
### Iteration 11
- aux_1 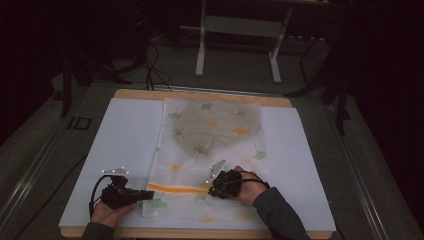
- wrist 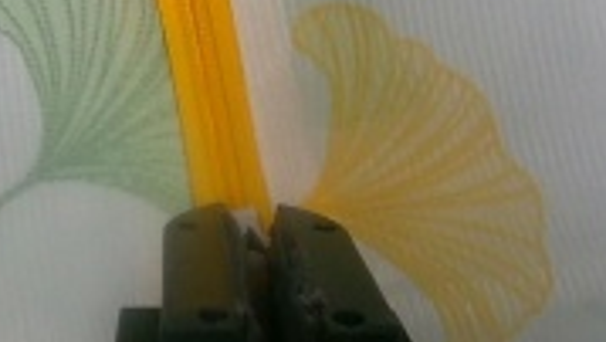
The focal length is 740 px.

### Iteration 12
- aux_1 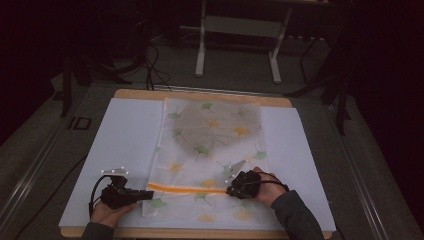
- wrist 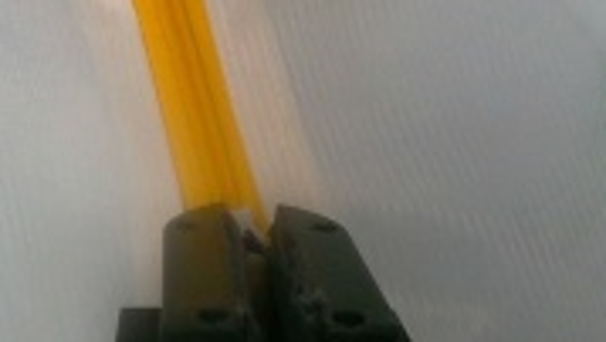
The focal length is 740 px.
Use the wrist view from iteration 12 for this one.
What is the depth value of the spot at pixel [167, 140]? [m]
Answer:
0.100 meters
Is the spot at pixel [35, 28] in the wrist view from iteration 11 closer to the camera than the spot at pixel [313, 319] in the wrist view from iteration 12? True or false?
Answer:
false
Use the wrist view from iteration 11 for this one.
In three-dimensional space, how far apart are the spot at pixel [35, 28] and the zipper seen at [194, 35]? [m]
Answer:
0.026 meters
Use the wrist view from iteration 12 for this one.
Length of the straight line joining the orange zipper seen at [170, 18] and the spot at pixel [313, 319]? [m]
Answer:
0.062 meters
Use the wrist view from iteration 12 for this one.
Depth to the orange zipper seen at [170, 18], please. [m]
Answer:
0.118 meters
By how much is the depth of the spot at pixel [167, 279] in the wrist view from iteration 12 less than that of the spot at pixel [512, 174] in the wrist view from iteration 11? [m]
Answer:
0.042 meters
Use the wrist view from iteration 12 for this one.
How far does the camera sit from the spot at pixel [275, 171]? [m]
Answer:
0.114 meters
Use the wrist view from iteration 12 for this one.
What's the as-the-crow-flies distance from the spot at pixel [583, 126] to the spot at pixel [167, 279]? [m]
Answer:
0.077 meters
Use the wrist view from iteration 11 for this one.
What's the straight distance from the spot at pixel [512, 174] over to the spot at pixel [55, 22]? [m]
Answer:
0.076 meters
